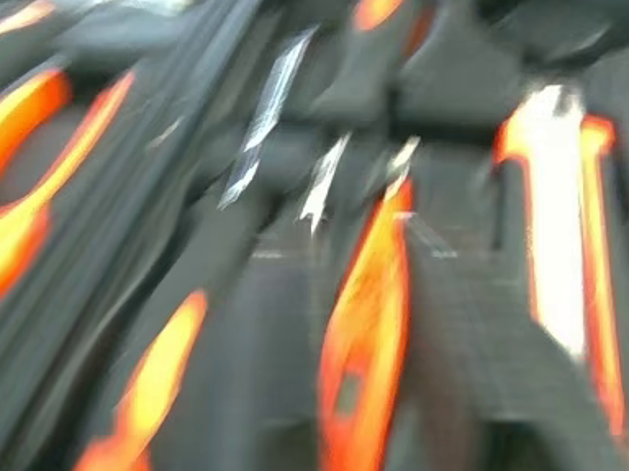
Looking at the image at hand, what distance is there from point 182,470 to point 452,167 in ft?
0.404

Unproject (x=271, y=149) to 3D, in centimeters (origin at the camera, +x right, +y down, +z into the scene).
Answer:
(-1.2, -2.4, 18.0)

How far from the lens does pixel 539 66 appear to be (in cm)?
20.5

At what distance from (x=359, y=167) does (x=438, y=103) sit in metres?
0.036

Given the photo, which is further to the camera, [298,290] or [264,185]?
[264,185]

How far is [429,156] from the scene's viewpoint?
0.579 ft

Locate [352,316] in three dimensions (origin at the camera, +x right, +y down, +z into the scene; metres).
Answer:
(0.008, 0.018, 0.144)

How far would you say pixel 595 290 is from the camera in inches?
5.58

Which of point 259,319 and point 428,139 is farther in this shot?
point 428,139

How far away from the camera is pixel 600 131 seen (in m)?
0.175

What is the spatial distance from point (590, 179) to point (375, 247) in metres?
0.058

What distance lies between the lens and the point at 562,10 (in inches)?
8.79

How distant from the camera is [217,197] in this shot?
0.169 metres

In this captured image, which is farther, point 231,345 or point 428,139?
point 428,139

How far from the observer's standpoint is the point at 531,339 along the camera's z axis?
7.1 cm

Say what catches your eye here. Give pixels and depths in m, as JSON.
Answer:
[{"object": "slim orange tester screwdriver", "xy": [359, 363], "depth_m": 0.135}]

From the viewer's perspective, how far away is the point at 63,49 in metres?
0.224

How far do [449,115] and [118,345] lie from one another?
0.363 ft
